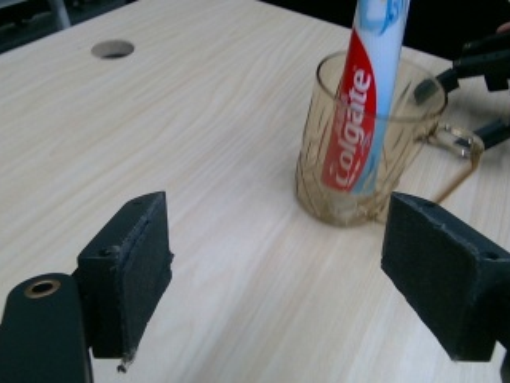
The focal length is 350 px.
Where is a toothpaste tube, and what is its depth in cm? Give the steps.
Pixel: (372, 61)
Opposite edges: (338, 89), (391, 99)
Span in the image = √((391 - 338)² + (99 - 89)²) = 54 px
True span ≈ 3.2 cm
Distance from the camera = focal length · true span / span in the image = 350 · 3.2 / 54 = 20.7 cm
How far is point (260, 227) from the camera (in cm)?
25.1
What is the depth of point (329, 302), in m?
0.217
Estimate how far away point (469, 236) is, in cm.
7.4
